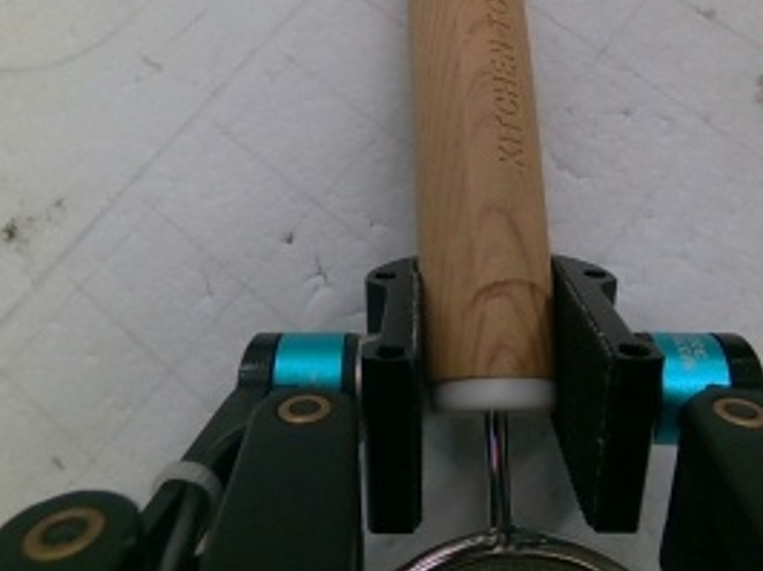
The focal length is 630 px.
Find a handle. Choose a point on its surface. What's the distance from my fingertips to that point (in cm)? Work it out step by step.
Where the fingertips would meet: pixel (477, 325), depth ≈ 11.4 cm
Handle: pixel (480, 210), depth ≈ 8.6 cm
Forward = object depth − fingertip depth = 8.6 − 11.4 = -2.8 cm
Right of the fingertips ≈ -0.2 cm
Down from the fingertips ≈ -1.8 cm
Distance = √(forward² + right² + down²) = √((-2.8)² + (-0.2)² + (-1.8)²) = 3.3 cm
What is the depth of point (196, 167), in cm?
11.9
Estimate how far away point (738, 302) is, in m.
0.11
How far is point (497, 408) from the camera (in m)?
0.08
